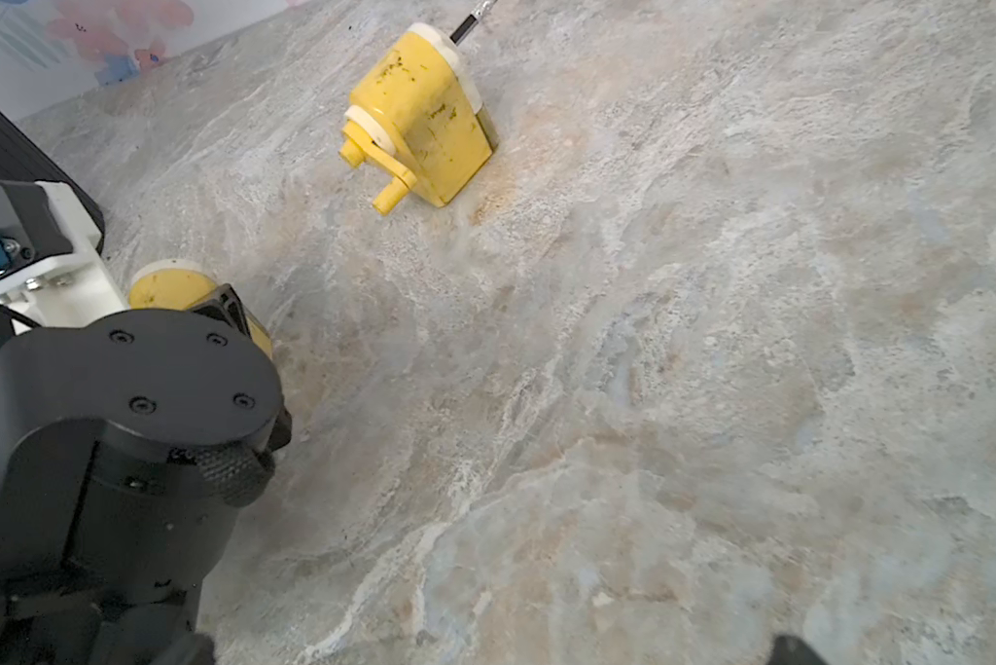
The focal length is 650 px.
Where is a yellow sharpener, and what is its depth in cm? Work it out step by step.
Pixel: (413, 119)
Endpoints: (362, 78), (471, 177)
Span in the image = sqrt((471 - 362)^2 + (177 - 78)^2) = 147 px
Physical span: about 8.7 cm
Distance from the camera = focal length * physical span / span in the image = 650 * 8.7 / 147 = 38.5 cm
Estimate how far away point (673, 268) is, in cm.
34.5
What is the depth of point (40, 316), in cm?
25.2
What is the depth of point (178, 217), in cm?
51.0
